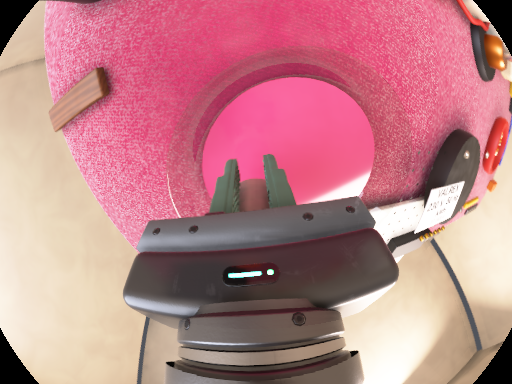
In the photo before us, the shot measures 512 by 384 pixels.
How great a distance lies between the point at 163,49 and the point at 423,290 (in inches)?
120.36

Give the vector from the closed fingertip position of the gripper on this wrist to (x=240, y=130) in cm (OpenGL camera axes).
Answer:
(-1.4, 4.9, -3.7)

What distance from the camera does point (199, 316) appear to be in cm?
3.9

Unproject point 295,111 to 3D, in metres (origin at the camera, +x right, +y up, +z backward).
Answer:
(0.046, 0.095, -0.187)

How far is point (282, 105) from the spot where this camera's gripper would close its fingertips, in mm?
85

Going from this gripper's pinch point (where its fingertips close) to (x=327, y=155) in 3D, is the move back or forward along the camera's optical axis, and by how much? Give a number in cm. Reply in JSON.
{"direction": "forward", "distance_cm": 6.2}

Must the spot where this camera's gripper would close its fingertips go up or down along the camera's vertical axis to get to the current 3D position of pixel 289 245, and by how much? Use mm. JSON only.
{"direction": "down", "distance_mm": 44}

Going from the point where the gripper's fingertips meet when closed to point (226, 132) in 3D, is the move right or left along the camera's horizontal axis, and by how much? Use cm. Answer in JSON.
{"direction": "left", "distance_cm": 3.1}

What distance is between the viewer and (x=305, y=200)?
0.27 m

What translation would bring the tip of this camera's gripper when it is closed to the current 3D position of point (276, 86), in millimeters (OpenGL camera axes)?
(27, 92, -6)

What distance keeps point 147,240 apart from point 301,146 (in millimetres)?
200

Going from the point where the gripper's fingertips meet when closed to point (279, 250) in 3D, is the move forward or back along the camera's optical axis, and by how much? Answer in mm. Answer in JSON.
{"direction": "back", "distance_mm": 102}

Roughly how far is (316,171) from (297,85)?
0.12m

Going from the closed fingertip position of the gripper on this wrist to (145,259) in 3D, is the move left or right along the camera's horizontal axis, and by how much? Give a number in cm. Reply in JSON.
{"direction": "left", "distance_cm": 4.2}

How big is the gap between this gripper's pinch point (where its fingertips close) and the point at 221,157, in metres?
0.07

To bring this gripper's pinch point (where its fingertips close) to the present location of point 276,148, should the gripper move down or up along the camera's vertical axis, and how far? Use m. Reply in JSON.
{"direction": "up", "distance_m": 0.031}

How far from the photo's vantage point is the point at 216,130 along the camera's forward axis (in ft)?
0.65

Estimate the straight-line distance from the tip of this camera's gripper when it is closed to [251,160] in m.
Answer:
0.07

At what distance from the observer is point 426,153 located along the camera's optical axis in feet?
0.84

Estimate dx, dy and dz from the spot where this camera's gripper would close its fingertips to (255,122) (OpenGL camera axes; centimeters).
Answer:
(0.4, 5.7, -3.2)
